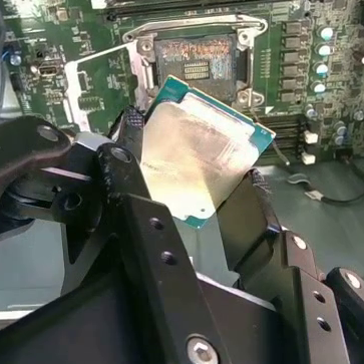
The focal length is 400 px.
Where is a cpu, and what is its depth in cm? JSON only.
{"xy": [200, 153], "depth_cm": 14.3}
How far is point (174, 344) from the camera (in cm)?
6.0
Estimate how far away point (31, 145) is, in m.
0.095
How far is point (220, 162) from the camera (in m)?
0.145
